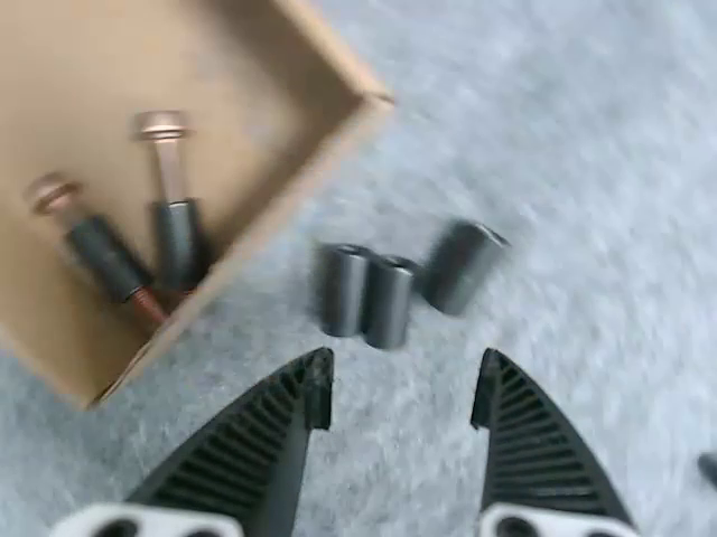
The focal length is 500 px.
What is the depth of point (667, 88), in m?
0.170
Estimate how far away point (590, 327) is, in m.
0.196
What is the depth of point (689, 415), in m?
0.200
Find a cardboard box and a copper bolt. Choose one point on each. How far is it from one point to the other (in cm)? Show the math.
Cardboard box: at (277, 97), depth ≈ 19.2 cm
Copper bolt: at (163, 128), depth ≈ 20.0 cm
Difference across the image ≈ 4.7 cm
Depth difference = 20.0 − 19.2 = 0.8 cm
Distance = √(difference across the image² + depth difference²) = √(4.7² + 0.8²) = 4.8 cm
